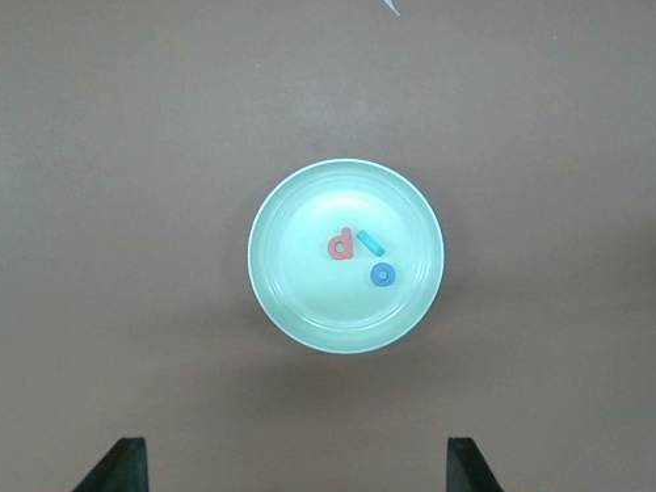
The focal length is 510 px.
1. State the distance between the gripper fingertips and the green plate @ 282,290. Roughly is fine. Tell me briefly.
Something like 37cm.
